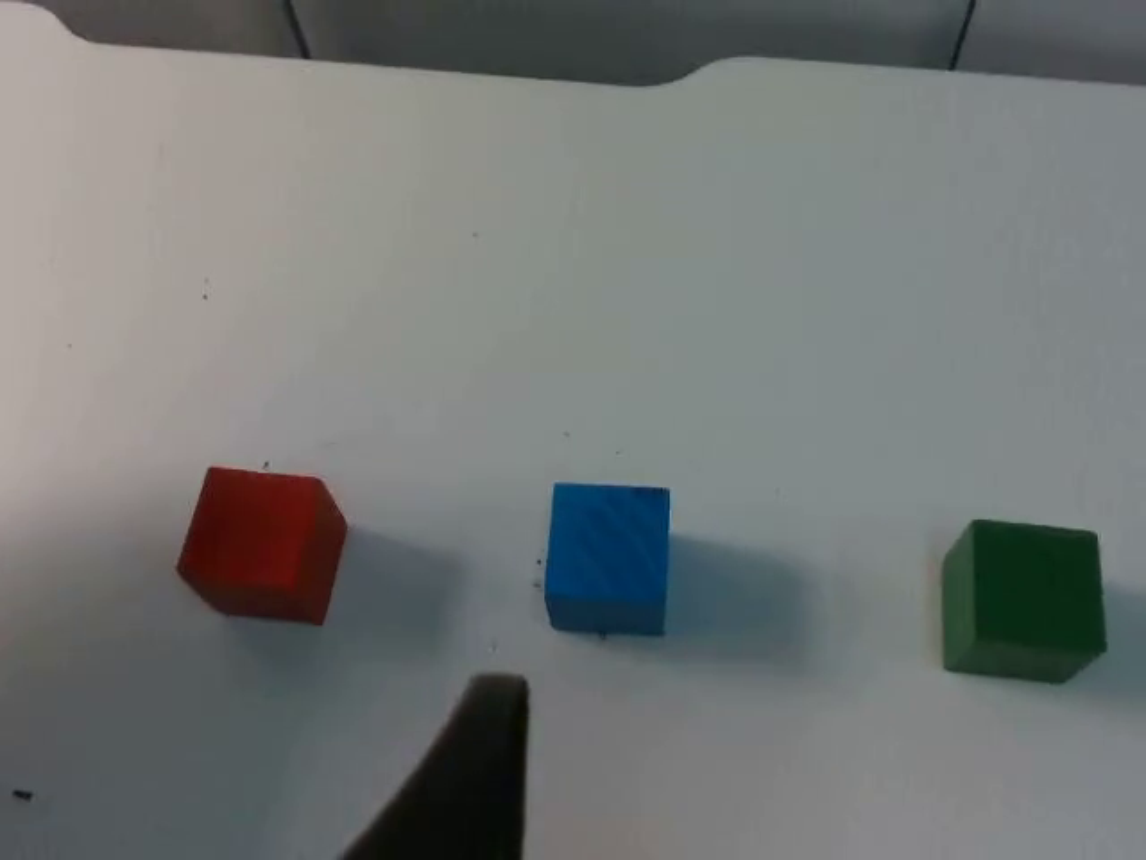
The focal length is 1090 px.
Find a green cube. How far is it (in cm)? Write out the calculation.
Location: (1021, 601)
Endpoints: (941, 593), (1103, 610)
Size in the image = √((1103 − 941)² + (610 − 593)²) = 163 px
True size ≈ 6.5 cm
Depth = focal length × true size / size in the image = 1090 × 6.5 / 163 = 43.5 cm
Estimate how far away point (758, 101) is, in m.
0.62
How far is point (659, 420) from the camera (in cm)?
52.5
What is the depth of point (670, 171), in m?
0.60
